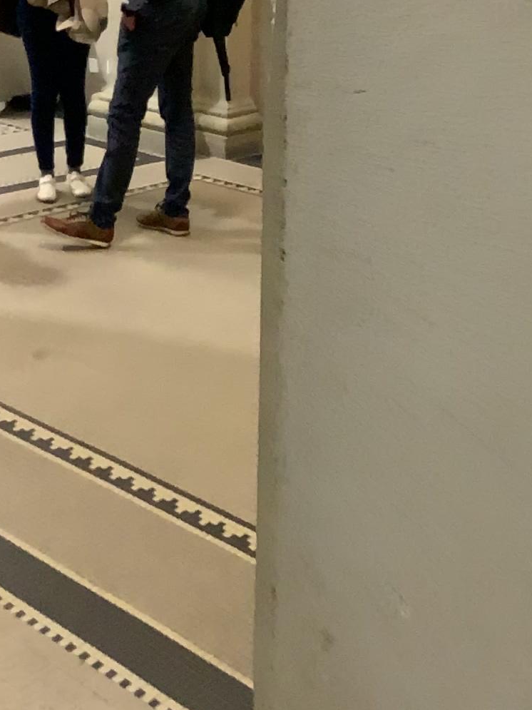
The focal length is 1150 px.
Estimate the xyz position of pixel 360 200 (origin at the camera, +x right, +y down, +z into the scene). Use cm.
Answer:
(5, -9, 63)

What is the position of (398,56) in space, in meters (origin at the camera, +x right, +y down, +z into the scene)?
(0.07, -0.16, 0.59)

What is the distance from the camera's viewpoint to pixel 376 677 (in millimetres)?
729

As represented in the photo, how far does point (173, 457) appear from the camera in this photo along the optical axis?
298 centimetres

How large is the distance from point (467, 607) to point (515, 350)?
6.5 inches

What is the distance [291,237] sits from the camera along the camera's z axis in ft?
2.38

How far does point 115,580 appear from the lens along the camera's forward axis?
8.18 ft

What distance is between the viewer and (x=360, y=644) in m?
0.73

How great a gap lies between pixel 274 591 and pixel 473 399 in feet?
0.72

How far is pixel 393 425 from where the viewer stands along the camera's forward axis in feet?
2.18

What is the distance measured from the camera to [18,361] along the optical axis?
3576 millimetres

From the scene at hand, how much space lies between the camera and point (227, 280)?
4282 mm

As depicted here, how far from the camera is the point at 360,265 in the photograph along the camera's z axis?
0.65 metres

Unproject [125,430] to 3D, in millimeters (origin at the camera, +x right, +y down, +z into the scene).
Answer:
(-382, 206, 3136)
